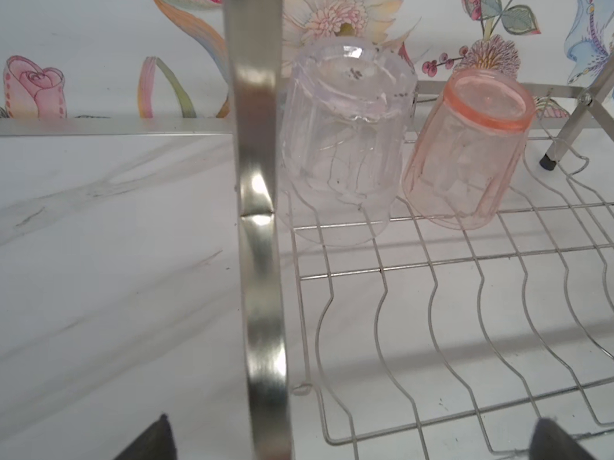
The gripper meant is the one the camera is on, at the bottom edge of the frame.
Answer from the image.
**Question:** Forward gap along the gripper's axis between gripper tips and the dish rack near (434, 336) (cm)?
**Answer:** 15.4 centimetres

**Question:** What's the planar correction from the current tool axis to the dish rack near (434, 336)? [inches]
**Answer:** 2.4 inches right / 4.2 inches down

